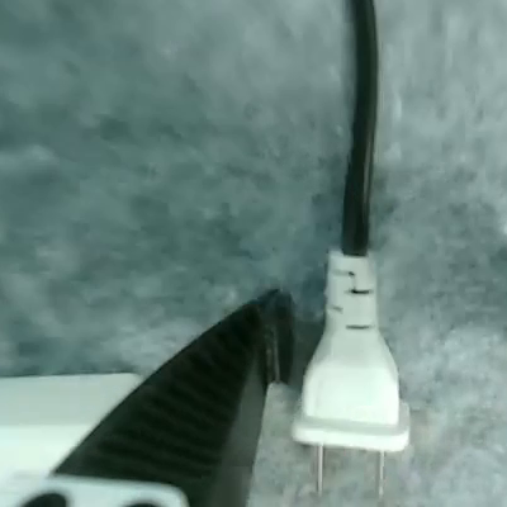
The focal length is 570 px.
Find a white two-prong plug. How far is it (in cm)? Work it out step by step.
Location: (352, 408)
Opposite edges: (307, 367), (398, 387)
Apparent size = sqrt((398 - 307)^2 + (387 - 367)^2) = 93 px
Real size: about 1.8 cm
Depth = focal length * real size / apparent size = 570 * 1.8 / 93 = 11.0 cm
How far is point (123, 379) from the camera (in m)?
0.121
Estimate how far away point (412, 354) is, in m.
0.121
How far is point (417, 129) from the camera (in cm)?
11.0
